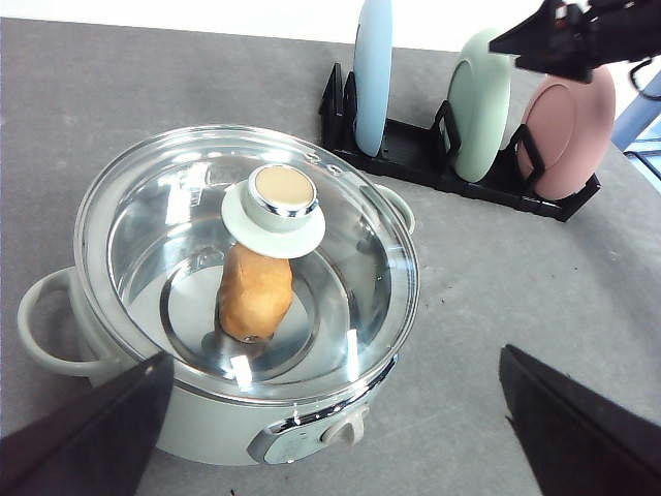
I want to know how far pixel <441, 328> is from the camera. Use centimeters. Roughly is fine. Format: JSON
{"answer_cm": 53}

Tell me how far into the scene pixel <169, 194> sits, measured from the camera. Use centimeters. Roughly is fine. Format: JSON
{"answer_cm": 38}

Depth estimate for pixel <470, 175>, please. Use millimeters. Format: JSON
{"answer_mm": 661}

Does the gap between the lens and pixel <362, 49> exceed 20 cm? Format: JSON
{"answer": true}

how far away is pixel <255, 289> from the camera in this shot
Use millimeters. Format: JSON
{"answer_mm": 355}

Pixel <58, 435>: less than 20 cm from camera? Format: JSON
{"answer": true}

